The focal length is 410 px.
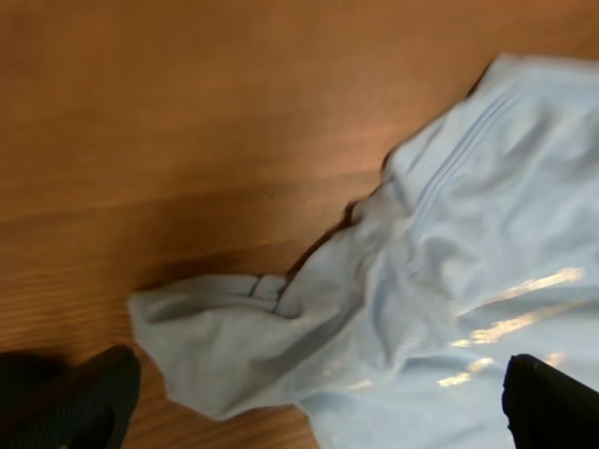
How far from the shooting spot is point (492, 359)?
0.258 m

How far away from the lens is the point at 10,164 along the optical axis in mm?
253

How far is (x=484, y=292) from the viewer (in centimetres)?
25.6

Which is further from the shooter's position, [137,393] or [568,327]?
[568,327]

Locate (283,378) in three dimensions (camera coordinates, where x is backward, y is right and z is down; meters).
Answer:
(-0.255, -0.009, 0.097)

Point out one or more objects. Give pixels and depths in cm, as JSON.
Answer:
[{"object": "T-shirt", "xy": [523, 251], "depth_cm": 25.5}]

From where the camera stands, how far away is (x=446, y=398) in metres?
0.259

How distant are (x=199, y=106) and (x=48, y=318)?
0.160 metres

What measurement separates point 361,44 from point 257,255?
146mm

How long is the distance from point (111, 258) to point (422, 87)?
8.67 inches

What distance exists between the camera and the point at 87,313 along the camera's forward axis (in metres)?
0.257

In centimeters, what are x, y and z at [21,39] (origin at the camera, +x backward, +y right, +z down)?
(-25.0, -16.5, -11.0)

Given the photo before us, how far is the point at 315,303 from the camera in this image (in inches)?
10.02

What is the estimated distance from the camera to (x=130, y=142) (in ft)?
0.828

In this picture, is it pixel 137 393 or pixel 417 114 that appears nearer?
pixel 137 393

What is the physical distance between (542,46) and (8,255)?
1.174ft

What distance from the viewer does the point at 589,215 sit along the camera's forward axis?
0.253 meters
